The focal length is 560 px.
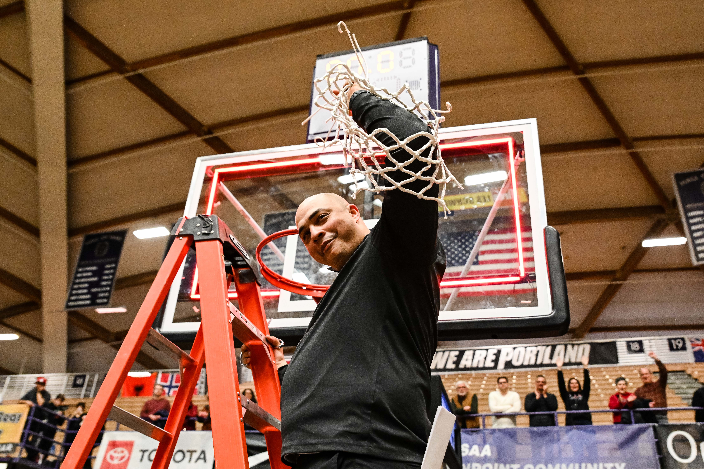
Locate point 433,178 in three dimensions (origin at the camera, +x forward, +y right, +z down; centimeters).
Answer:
(142, 21, -14)

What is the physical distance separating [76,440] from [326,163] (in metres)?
2.43

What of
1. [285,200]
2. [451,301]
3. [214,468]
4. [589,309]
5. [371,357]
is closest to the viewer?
[371,357]

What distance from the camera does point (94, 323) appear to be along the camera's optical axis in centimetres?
1439

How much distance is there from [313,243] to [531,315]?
1.41 metres

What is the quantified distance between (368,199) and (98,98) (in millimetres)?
6773

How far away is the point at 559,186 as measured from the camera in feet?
33.7

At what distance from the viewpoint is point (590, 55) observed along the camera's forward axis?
25.9 feet

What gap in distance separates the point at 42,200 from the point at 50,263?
136cm

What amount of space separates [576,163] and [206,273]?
913cm

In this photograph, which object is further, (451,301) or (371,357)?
(451,301)

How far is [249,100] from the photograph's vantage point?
342 inches

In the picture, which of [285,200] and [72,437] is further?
[72,437]

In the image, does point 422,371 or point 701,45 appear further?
point 701,45

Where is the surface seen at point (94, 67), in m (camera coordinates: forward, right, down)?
(8.17, -3.79, -2.46)

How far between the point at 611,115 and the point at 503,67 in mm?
1957

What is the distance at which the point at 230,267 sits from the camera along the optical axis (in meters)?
2.12

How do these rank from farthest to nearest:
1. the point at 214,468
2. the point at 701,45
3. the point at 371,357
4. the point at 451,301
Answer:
the point at 701,45 → the point at 214,468 → the point at 451,301 → the point at 371,357

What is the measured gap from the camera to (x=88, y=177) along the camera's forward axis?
9812mm

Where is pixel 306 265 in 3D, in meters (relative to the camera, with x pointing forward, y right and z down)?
(3.34, -0.28, 0.19)

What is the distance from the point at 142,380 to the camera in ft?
40.6

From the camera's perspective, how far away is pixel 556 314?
2646 millimetres

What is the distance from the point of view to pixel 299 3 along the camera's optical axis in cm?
741
